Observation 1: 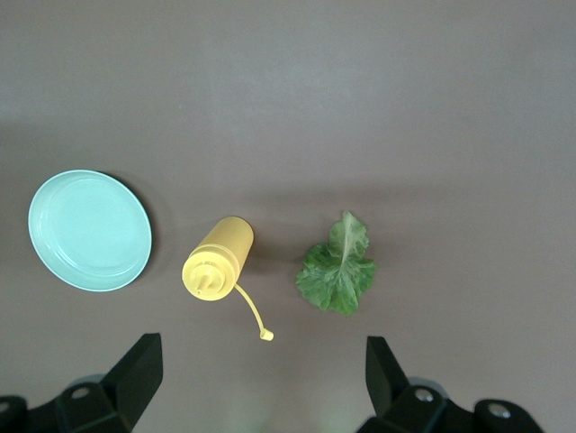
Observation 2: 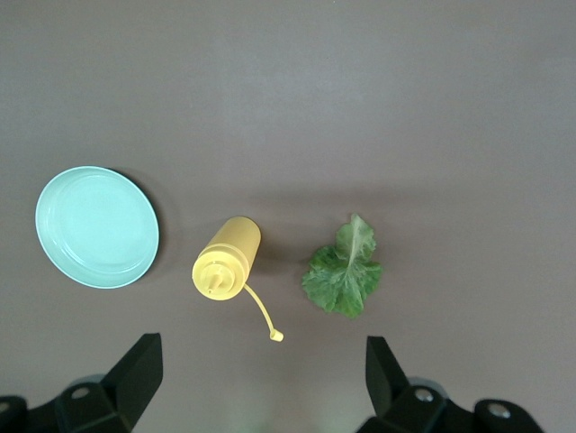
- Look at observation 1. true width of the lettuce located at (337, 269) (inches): 4.4
